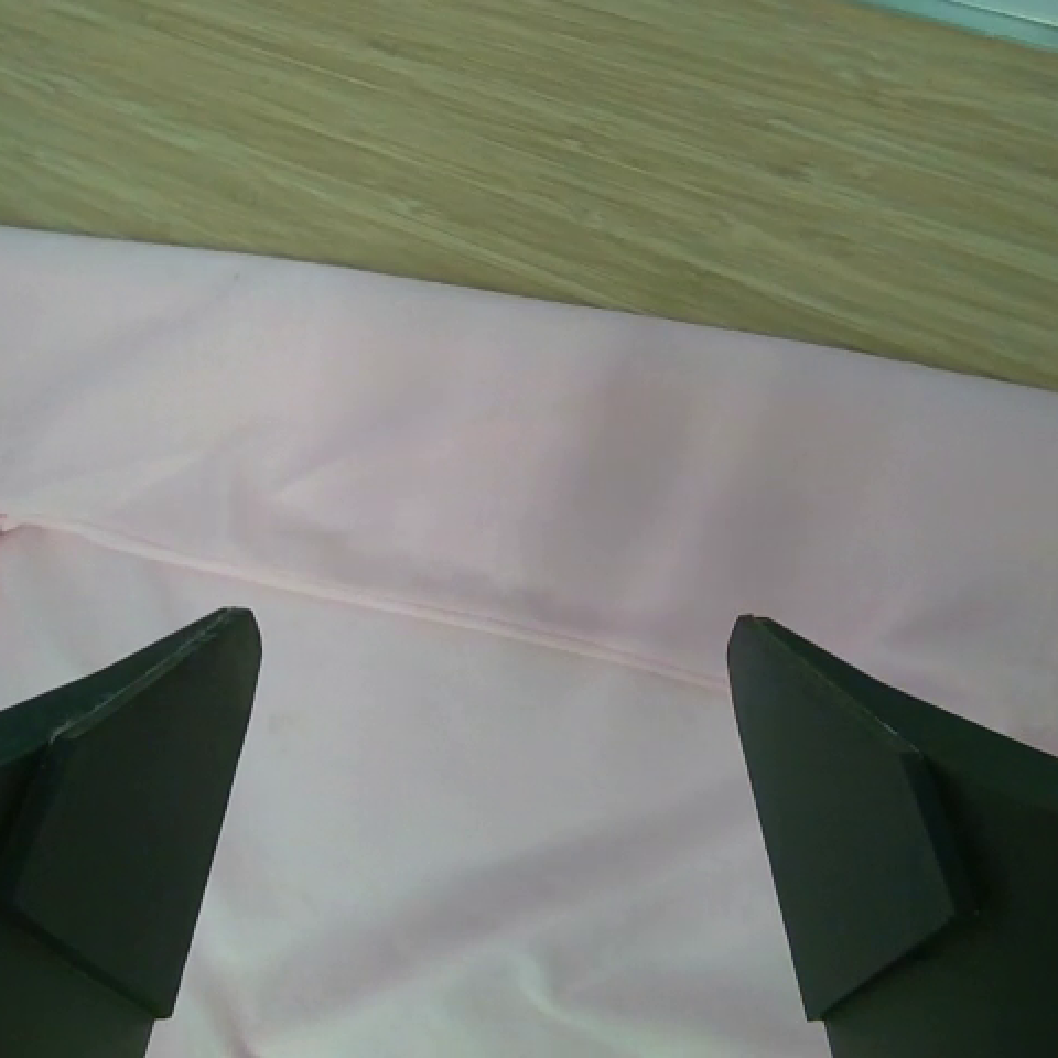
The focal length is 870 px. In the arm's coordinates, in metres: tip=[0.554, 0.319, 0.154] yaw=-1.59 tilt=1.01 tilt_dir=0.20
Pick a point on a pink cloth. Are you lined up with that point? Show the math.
Pink cloth: pixel (497, 516)
Where the gripper would land if lowered vertically: (624, 625)
Error right in the image ≈ -0.042 m
Error up in the image ≈ 0.035 m
Image right, in the arm's axes = (cos(yaw), sin(yaw)) = (cos(-1.59), sin(-1.59)) = (-0.019, -1.000)
Image up, in the arm's axes = (-sin(yaw), cos(yaw)) = (1.000, -0.019)
Move = error right × image right + error up × image up = -0.042 × (-0.019, -1.000) + 0.035 × (1.000, -0.019) = (0.036, 0.041) m
New position = tip + move = (0.554, 0.319) + (0.036, 0.041) = (0.590, 0.360) m
Length of the move = √(0.036² + 0.041²) = 0.055 m
Lined up (within 0.02 m)? 0.055 ≥ 0.02, so no
